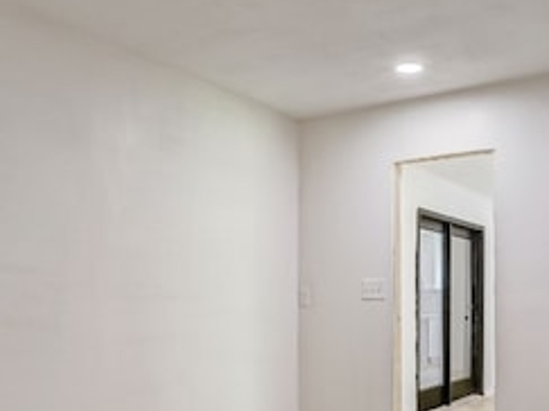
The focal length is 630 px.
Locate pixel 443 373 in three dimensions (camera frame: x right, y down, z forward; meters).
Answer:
(1.97, 1.95, 6.92)

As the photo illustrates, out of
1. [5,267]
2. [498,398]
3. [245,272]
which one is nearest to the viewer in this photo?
[5,267]

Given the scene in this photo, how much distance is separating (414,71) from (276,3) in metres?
1.07

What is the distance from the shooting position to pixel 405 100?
4.29 metres

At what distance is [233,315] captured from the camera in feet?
13.6

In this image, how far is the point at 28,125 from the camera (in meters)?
3.20

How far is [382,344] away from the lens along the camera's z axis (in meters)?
4.17

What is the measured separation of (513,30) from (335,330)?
2.30 m

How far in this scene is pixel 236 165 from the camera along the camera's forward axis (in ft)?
14.1

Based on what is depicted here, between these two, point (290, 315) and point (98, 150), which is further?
point (290, 315)

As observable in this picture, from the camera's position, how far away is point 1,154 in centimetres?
308

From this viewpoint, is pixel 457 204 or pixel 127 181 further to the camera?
pixel 457 204

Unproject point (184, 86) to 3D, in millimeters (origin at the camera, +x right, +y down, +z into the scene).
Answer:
(-490, -661, 3993)

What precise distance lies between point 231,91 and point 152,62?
24.2 inches

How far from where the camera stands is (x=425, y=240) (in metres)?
6.79

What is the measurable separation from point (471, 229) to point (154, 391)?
17.1 feet

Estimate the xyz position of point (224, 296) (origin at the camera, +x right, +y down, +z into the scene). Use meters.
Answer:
(-0.30, 0.60, 4.09)

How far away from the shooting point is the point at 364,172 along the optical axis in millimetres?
4434

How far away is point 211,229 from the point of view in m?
4.05

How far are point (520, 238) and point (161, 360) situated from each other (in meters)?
2.22

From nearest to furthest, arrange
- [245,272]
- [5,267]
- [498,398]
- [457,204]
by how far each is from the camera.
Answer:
[5,267], [498,398], [245,272], [457,204]

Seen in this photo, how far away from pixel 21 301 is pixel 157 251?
0.83 m

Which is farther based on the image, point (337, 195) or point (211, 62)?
point (337, 195)
